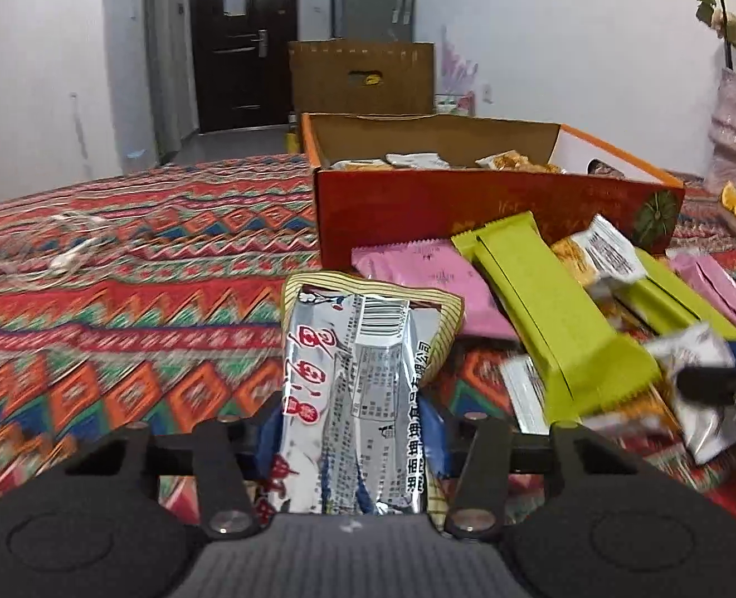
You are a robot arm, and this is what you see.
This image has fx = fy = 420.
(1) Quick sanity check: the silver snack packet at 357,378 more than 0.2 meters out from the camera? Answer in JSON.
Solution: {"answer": false}
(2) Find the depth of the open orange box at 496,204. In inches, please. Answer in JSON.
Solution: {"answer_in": 10.5}
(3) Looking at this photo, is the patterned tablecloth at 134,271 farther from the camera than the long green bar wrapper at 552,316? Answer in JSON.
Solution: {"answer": true}
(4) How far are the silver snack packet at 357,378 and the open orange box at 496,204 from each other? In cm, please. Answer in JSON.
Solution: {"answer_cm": 17.4}
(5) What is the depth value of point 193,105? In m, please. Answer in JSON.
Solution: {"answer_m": 3.900}
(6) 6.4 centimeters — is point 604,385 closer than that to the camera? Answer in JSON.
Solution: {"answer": false}
